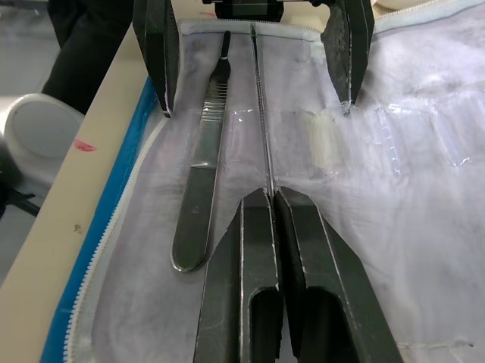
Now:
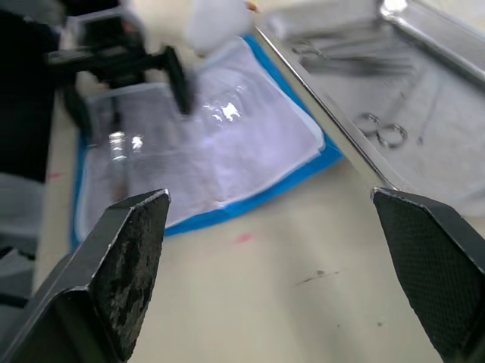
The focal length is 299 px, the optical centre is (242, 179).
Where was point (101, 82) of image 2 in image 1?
[209, 4]
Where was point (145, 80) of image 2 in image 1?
[282, 19]
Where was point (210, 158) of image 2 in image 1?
[393, 219]
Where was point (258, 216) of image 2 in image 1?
out of view
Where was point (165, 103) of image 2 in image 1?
[312, 71]
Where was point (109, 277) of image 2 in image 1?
on the gripper
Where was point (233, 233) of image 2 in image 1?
out of view
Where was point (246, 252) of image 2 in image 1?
out of view
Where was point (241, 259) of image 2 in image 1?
out of view
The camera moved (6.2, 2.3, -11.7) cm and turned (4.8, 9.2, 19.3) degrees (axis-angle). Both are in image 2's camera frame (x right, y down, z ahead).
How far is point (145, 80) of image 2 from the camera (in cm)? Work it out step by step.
In image 1: (282, 19)
Lens distortion: small
Corrected for the turn = (282, 19) rotated by (-4.8, -9.2, -19.3) degrees = (185, 53)
Parallax in x = 185 − 145 = 40 px
Pixels from centre = 185 − 242 = -57 px
Depth = (focal length × move right − pixels from centre × move ahead) / parallax = (299 × 6.2 − (-57) × (-11.7)) / 40 = (1853.8 − 666.9) / 40 = 1186.9 / 40 = 29.7 cm
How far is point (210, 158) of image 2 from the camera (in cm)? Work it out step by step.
In image 1: (393, 219)
Lens distortion: small
Corrected for the turn = (393, 219) rotated by (-4.8, -9.2, -19.3) degrees = (347, 199)
Parallax in x = 347 − 210 = 137 px
Pixels from centre = 347 − 242 = 105 px
Depth = (focal length × move right − pixels from centre × move ahead) / parallax = (299 × 6.2 − 105 × (-11.7)) / 137 = (1853.8 − (-1228.5)) / 137 = 3082.3 / 137 = 22.5 cm
